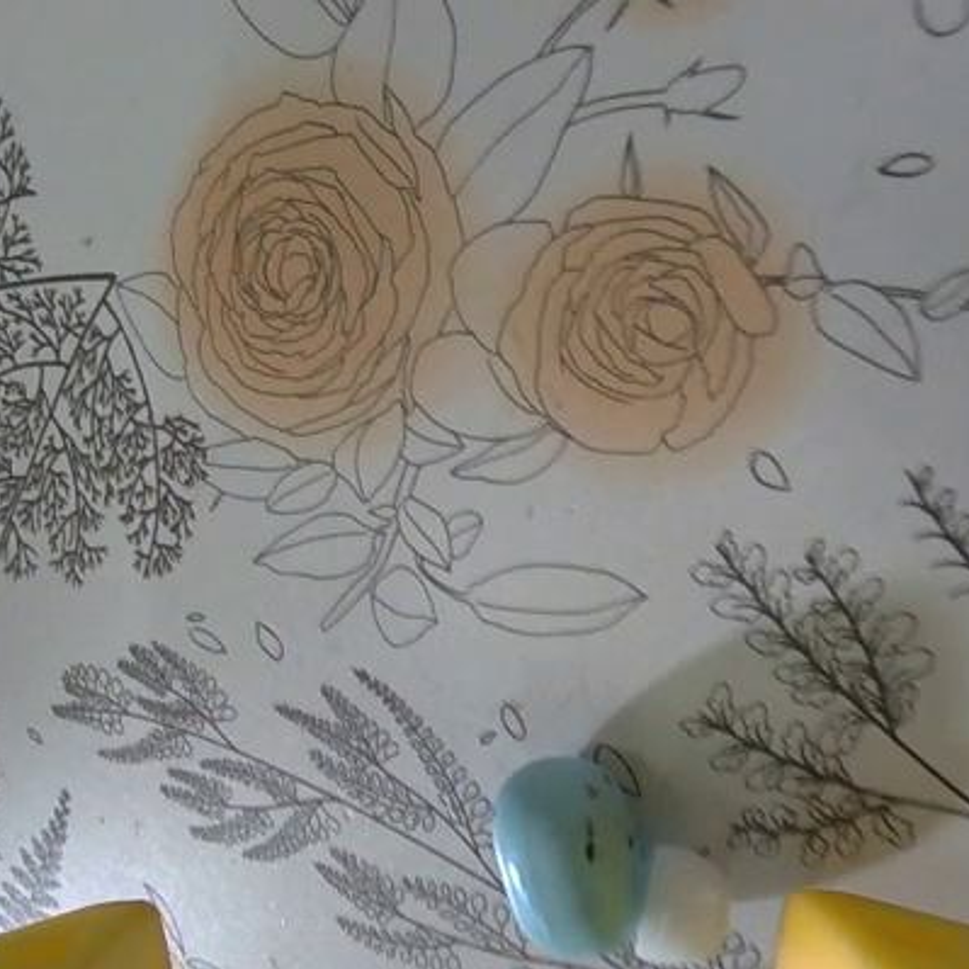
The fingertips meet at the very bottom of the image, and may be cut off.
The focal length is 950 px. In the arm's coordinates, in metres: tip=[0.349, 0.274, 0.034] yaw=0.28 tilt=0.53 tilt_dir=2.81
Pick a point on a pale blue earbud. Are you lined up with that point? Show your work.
Pale blue earbud: at (581, 856)
Going straight down, the gripper lands at: (505, 906)
Gap right in the picture ≈ 0.009 m
Gap up in the picture ≈ 0.008 m
Picture right, in the arm's axes = (cos(yaw), sin(yaw)) = (cos(0.28), sin(0.28)) = (0.961, 0.276)
Picture up, in the arm's axes = (-sin(yaw), cos(yaw)) = (-0.276, 0.961)
Move = gap right × picture right + gap up × picture up = 0.009 × (0.961, 0.276) + 0.008 × (-0.276, 0.961) = (0.006, 0.010) m
New position = tip + move = (0.349, 0.274) + (0.006, 0.010) = (0.355, 0.284) m
Distance to move = √(0.006² + 0.010²) = 0.012 m
Lined up (within 0.02 m)? 0.012 < 0.02, so yes
